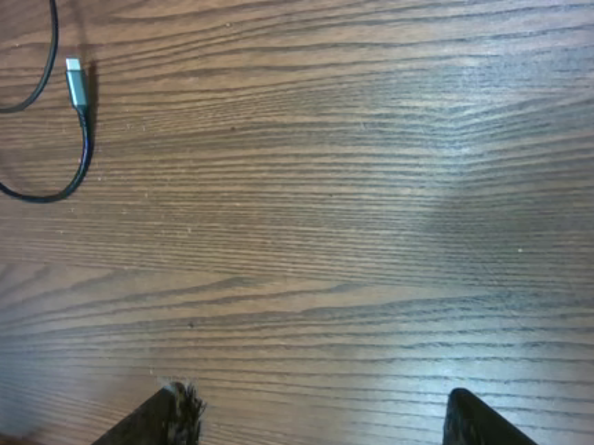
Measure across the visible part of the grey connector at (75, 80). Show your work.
Physical size ≈ 3.2 cm
Endpoints: (72, 59), (82, 112)
Apparent size = √((82 - 72)² + (112 - 59)²) = 54 px
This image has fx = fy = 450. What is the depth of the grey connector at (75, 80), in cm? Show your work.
Distance = focal length × physical size / apparent size = 450 × 3.2 / 54 = 26.7 cm
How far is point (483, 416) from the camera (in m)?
0.08
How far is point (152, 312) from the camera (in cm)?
32.3
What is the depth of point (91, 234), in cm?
32.5
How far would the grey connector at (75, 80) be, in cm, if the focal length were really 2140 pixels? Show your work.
Distance = focal length × physical size / apparent size = 2140 × 3.2 / 54 = 126.8 cm
